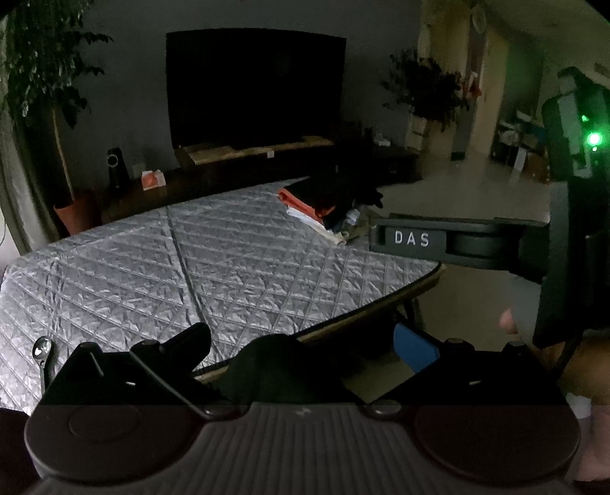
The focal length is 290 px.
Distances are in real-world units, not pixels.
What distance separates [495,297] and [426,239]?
1.04m

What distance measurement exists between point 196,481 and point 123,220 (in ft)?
2.78

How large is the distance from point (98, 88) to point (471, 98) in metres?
2.71

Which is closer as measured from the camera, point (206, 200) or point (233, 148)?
point (206, 200)

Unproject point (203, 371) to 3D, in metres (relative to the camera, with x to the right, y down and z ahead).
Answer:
(-0.142, 0.158, 0.365)

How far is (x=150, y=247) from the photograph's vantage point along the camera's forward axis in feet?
1.97

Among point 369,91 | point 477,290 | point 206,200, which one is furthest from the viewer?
point 369,91

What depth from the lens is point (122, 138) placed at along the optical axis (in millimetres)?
1091

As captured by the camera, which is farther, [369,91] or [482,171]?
[482,171]

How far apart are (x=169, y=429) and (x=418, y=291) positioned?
58.1 centimetres

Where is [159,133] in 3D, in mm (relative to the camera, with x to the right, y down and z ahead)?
(-710, -632, 1182)

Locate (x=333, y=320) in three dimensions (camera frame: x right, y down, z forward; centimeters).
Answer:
(4.9, 9.9, 46.1)

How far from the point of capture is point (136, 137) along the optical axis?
3.699ft

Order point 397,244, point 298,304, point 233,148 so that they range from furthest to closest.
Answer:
1. point 233,148
2. point 298,304
3. point 397,244

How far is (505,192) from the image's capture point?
172.6 cm

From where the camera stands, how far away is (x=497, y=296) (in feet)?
2.93

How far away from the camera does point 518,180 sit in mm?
2032

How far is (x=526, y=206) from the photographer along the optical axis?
159.2 centimetres

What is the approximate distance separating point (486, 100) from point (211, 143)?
261.0cm

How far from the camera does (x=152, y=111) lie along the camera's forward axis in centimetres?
109.8

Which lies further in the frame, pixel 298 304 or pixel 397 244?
pixel 298 304

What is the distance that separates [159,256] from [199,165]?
0.62 meters

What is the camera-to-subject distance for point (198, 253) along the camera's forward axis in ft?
1.93
